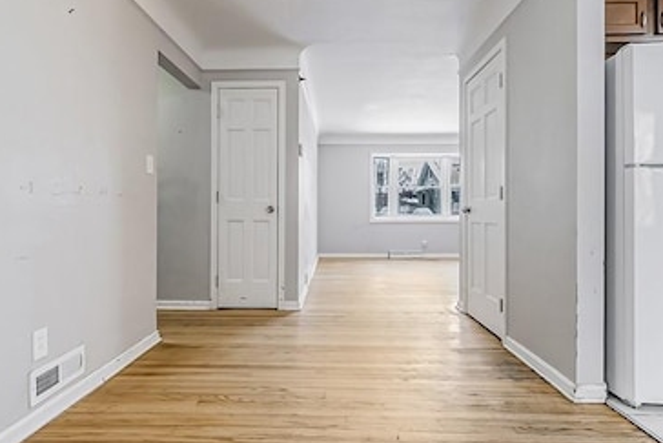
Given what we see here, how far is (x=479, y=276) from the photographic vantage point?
384 centimetres

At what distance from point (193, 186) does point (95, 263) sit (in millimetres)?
2052

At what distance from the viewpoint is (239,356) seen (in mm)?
2997

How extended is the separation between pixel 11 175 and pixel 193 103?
278 cm

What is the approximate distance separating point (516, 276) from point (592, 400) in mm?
906

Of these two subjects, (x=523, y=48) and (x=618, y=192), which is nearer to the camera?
(x=618, y=192)

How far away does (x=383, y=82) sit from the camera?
5545 mm

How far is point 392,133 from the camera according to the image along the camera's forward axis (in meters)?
9.01

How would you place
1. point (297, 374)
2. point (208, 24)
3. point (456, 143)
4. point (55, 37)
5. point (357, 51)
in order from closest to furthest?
point (55, 37) → point (297, 374) → point (208, 24) → point (357, 51) → point (456, 143)

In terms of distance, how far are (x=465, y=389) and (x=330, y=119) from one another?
5893mm

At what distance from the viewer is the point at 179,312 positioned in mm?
4286

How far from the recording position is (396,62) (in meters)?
4.79

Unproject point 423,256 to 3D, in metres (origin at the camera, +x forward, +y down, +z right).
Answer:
(9.26, 0.65, 1.79)

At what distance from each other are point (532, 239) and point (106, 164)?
2440 mm

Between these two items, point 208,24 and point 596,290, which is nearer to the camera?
point 596,290

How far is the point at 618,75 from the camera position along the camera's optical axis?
2.23 meters

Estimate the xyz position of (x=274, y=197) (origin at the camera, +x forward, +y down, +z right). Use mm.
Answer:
(4363, -229, -534)

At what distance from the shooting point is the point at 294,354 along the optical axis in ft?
9.98

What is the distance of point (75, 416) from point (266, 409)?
32.7 inches

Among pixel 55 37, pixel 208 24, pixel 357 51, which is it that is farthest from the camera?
pixel 357 51

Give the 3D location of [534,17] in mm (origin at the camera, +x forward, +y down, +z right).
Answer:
(2670, -1175, 1164)

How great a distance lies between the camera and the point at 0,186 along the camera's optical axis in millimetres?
1698

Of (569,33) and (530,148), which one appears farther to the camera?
(530,148)
